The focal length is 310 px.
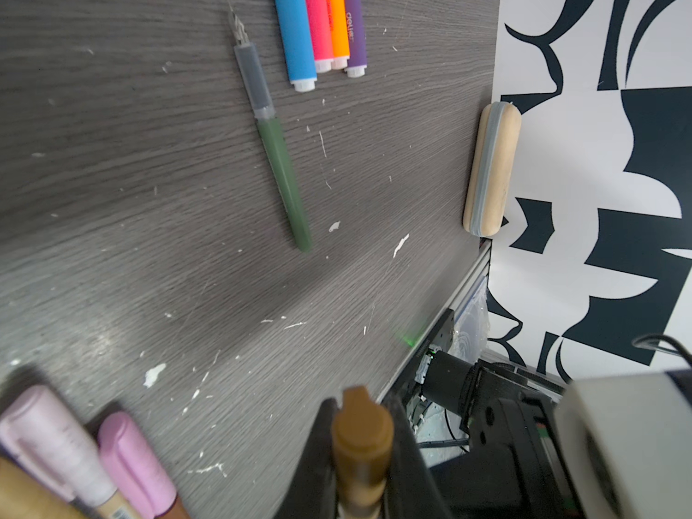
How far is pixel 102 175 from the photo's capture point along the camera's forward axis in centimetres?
12.1

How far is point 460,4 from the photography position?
0.311 metres

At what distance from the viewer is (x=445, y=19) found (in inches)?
11.66

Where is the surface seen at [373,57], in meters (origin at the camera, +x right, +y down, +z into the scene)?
(0.021, -0.143, 0.225)

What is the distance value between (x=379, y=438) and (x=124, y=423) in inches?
5.28

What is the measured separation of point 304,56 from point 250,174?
0.216ft

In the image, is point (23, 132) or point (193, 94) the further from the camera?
point (193, 94)

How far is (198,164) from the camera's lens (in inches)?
5.77

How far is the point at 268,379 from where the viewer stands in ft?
0.709

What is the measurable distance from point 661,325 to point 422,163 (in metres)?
0.513

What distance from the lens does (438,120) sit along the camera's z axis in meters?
0.330

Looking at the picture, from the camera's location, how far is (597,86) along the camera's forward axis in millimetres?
419

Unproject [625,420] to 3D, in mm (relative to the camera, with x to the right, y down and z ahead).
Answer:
(61, 33, 66)

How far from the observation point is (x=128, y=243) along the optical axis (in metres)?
0.134

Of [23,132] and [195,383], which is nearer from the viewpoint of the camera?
[23,132]

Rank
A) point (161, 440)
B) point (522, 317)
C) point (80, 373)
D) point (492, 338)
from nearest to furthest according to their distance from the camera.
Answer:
point (80, 373) → point (161, 440) → point (522, 317) → point (492, 338)

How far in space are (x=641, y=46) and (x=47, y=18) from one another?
58.9cm

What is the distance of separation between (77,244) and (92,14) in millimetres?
77

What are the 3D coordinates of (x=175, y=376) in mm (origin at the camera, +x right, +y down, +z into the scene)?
(-87, 55, 164)

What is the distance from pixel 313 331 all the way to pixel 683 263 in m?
0.569

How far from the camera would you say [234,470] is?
21.2 cm

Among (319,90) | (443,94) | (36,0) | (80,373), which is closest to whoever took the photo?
(36,0)

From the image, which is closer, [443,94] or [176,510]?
[176,510]
